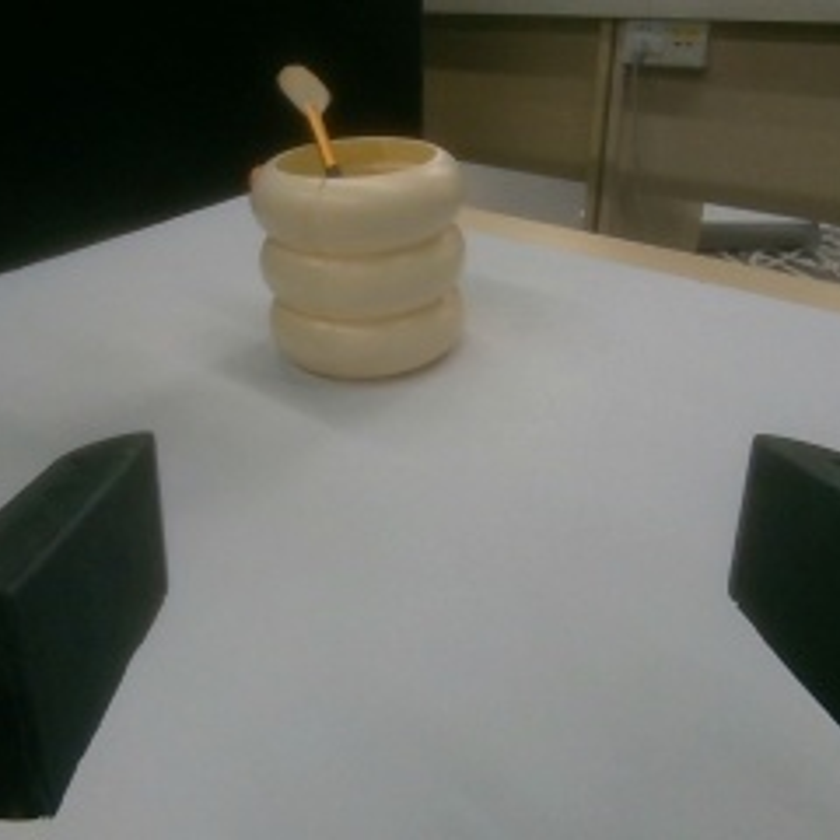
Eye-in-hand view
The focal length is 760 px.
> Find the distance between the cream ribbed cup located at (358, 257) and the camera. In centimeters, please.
Approximately 34.1 cm.
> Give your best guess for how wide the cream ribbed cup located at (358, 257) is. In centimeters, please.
Looks like 9.7 cm.
